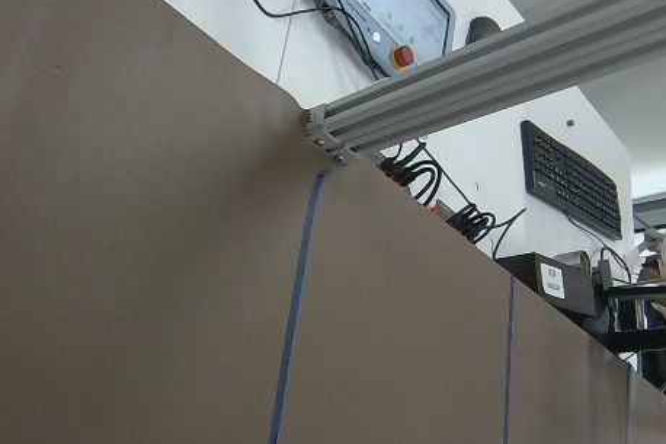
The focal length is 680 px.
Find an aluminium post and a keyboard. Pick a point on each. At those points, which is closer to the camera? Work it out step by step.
Aluminium post: pixel (518, 61), depth ≈ 52.0 cm
Keyboard: pixel (569, 178), depth ≈ 138.9 cm
Compare the depths: 52.0 < 138.9
Closer: aluminium post
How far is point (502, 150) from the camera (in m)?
1.225
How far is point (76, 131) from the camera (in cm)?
49.0
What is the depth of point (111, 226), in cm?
49.5
